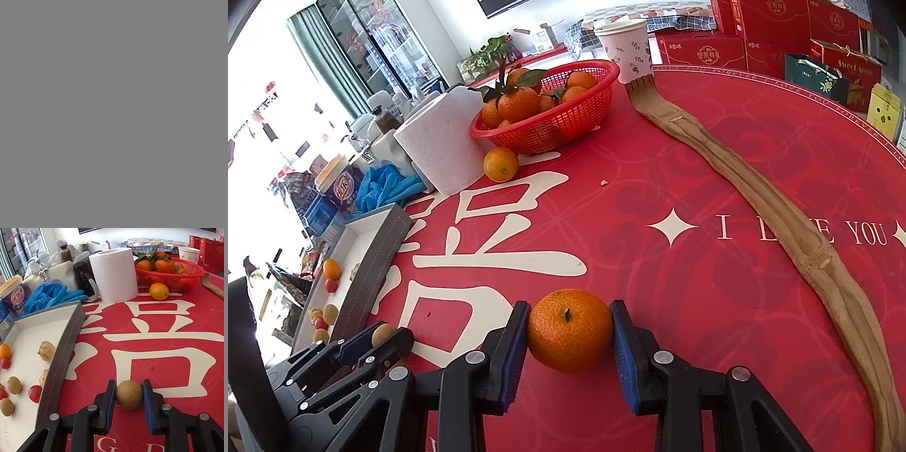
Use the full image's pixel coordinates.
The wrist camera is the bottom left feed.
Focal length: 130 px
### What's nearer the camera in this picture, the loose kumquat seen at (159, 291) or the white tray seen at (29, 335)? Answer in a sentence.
The closer one is the loose kumquat.

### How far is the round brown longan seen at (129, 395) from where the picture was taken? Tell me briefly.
Looks like 0.098 metres.

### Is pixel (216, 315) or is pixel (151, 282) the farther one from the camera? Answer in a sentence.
Pixel (151, 282) is further.

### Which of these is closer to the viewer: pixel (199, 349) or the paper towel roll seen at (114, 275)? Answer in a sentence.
That would be pixel (199, 349).

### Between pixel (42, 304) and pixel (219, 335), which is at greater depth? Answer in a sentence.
The more distant is pixel (42, 304).

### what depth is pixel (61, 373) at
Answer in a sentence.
I'd estimate 0.145 metres.

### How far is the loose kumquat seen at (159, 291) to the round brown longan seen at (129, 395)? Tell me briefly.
roughly 0.178 metres

